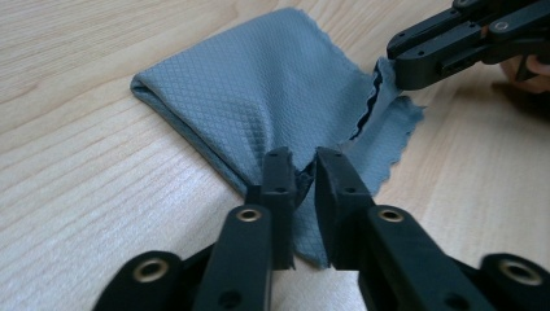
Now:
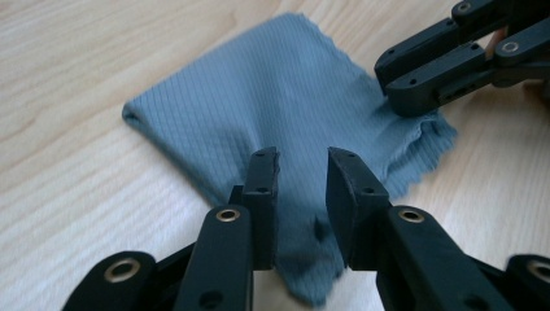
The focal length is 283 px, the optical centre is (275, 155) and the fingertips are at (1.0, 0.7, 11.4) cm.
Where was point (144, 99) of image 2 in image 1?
[157, 70]
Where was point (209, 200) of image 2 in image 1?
[219, 169]
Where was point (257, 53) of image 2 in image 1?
[264, 39]
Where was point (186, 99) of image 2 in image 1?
[199, 72]
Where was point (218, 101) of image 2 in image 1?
[231, 77]
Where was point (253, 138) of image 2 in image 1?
[264, 112]
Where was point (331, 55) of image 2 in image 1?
[328, 49]
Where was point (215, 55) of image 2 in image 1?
[225, 35]
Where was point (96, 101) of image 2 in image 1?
[101, 73]
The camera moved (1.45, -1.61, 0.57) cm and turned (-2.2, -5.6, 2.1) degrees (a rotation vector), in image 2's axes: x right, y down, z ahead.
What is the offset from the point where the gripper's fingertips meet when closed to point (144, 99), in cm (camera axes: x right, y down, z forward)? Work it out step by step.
Match in image 1: (157, 70)
Lens distortion: small
Corrected for the turn = (157, 70) rotated by (2.2, 5.6, -2.1) degrees = (184, 65)
Disparity in x = 184 - 144 = 40 px
Pixels from centre = 184 - 275 = -91 px
Depth = (focal length * move right - pixels from centre * move ahead) / disparity = (283 * 1.45 - (-91) * 0.57) / 40 = (410.35 - (-51.87)) / 40 = 462.22 / 40 = 11.6 cm
Right of the camera = (x - centre x) * depth / focal length = (144 - 275) * 11.6 / 283 = -5.4 cm
Down from the camera = (y - centre y) * depth / focal length = (99 - 155) * 11.6 / 283 = -2.3 cm
Offset = (right, down, depth) - fingertips = (-5.4, -2.3, 11.6) - (1.0, 0.7, 11.4) = (-6.4, -3.0, 0.2) cm
If I closed now, would that point be between the fingertips? no
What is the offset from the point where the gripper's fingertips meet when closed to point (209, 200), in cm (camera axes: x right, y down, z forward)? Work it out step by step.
Match in image 1: (219, 169)
Lens distortion: small
Corrected for the turn = (219, 169) rotated by (2.2, 5.6, -2.1) degrees = (248, 160)
Disparity in y = 160 - 200 = -40 px
Pixels from centre = 160 - 155 = 5 px
Depth = (focal length * move down - pixels from centre * move ahead) / disparity = (283 * (-1.61) - 5 * 0.57) / (-40) = (-455.63 - 2.85) / (-40) = -458.48 / (-40) = 11.5 cm
Right of the camera = (x - centre x) * depth / focal length = (209 - 275) * 11.5 / 283 = -2.7 cm
Down from the camera = (y - centre y) * depth / focal length = (200 - 155) * 11.5 / 283 = 1.8 cm
Offset = (right, down, depth) - fingertips = (-2.7, 1.8, 11.5) - (1.0, 0.7, 11.4) = (-3.7, 1.1, 0.1) cm
If I closed now, would that point be between the fingertips? maybe
